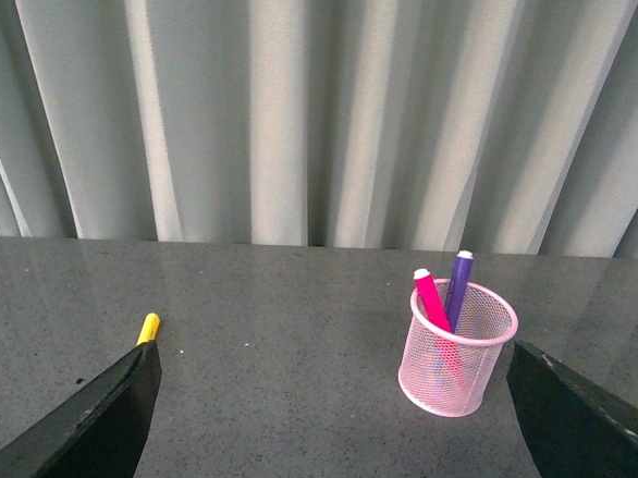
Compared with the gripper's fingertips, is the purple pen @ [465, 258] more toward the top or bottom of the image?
The purple pen @ [465, 258] is nearer the top of the image than the gripper's fingertips.
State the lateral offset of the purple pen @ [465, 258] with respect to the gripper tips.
Something like 13.6 centimetres right.
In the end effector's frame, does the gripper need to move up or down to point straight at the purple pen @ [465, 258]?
Move the gripper down.
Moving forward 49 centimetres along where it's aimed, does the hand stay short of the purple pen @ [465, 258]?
No
